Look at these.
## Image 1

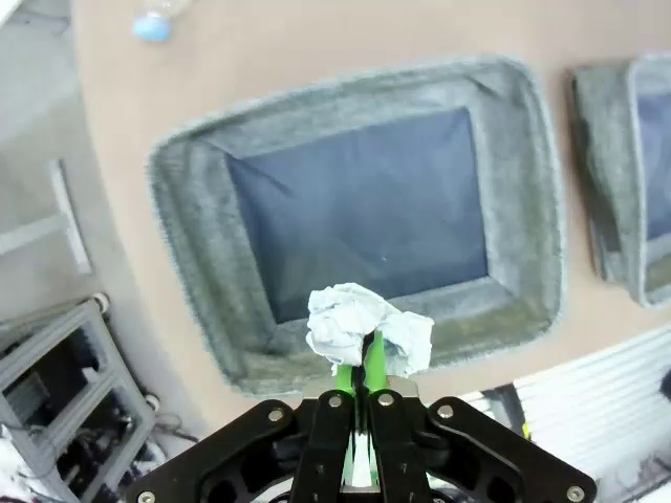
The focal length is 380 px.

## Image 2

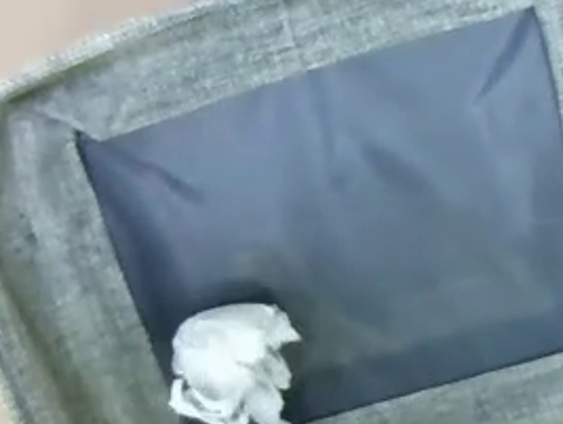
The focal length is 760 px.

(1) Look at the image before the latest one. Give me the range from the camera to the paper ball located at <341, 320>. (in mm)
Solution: 139
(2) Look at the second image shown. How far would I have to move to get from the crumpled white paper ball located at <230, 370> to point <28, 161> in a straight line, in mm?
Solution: 132
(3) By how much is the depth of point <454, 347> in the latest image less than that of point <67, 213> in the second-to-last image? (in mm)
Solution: 915
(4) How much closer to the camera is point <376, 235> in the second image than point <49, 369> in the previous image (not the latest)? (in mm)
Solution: 885
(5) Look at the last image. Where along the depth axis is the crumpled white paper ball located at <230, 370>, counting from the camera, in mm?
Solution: 323
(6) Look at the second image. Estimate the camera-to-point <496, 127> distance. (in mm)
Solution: 315
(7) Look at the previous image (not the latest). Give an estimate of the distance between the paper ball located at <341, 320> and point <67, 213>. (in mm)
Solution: 1577
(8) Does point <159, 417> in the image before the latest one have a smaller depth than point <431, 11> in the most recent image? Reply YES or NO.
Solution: NO
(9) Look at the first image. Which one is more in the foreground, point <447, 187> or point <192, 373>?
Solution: point <447, 187>
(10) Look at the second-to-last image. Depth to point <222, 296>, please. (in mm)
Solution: 332
